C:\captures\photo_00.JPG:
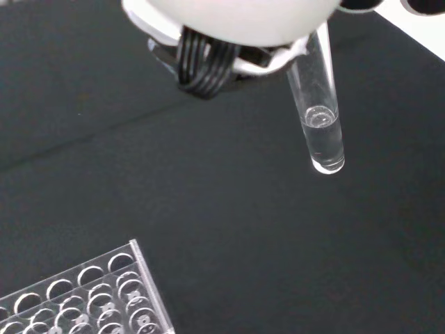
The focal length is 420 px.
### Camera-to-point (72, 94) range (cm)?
about 56.1 centimeters

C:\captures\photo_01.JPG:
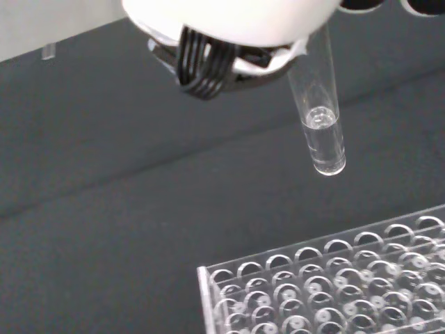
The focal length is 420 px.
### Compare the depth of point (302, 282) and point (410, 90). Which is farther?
point (410, 90)

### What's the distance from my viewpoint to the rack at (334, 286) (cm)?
about 38.7 centimeters

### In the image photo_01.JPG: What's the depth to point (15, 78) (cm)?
about 69.3 centimeters

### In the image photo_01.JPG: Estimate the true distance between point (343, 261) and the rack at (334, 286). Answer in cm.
about 2.5 centimeters

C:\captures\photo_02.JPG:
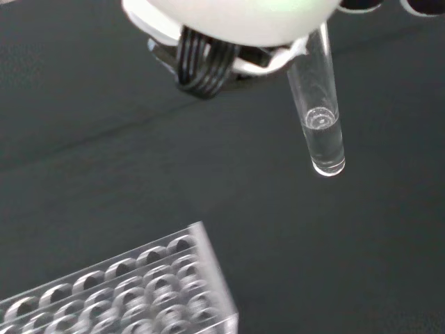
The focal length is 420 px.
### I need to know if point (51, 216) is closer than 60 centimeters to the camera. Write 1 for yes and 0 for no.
1

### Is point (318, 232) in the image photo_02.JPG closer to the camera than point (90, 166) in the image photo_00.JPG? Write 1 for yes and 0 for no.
1

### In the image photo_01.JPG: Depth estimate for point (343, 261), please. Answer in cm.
about 39.7 centimeters

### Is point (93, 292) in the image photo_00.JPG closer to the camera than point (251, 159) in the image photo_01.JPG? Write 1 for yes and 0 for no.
1

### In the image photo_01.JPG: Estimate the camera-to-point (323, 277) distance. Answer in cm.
about 39.4 centimeters

